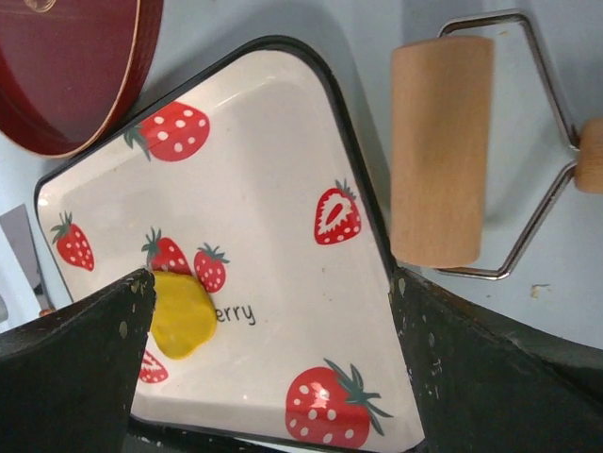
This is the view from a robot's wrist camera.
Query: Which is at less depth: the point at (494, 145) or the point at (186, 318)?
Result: That would be the point at (494, 145).
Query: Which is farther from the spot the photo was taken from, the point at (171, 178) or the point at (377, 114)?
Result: The point at (171, 178) is the more distant one.
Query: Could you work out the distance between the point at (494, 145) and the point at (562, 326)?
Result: It's about 9.2 centimeters.
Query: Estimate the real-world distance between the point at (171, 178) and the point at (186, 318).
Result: It's about 11.6 centimeters.
